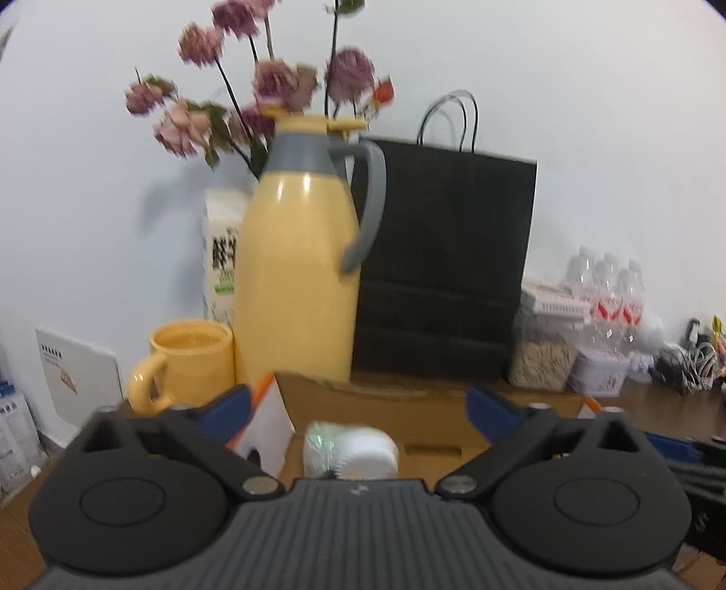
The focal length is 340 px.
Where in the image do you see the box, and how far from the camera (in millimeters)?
(377, 400), 298 millimeters

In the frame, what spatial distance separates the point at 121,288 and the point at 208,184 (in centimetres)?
32.8

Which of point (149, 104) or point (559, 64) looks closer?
point (149, 104)

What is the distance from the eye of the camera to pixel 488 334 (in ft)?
1.50

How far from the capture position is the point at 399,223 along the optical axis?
17.61 inches

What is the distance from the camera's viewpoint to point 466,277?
447 mm

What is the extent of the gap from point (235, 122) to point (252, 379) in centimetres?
34.4

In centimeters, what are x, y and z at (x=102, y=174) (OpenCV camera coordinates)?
(-59.5, -29.8, 57.1)

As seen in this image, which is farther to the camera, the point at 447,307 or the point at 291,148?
the point at 447,307

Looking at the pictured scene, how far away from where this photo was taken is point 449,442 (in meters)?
0.31

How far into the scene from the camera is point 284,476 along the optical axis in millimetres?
258

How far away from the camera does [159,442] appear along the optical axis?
78 mm

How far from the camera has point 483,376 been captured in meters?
0.47

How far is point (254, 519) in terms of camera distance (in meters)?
0.05

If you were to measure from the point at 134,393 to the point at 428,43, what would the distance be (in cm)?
66.6

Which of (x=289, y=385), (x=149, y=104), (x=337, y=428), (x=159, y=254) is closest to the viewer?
(x=337, y=428)

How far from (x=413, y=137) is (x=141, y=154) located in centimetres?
55.2

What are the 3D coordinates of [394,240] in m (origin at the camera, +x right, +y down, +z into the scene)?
(0.046, -0.084, 0.453)
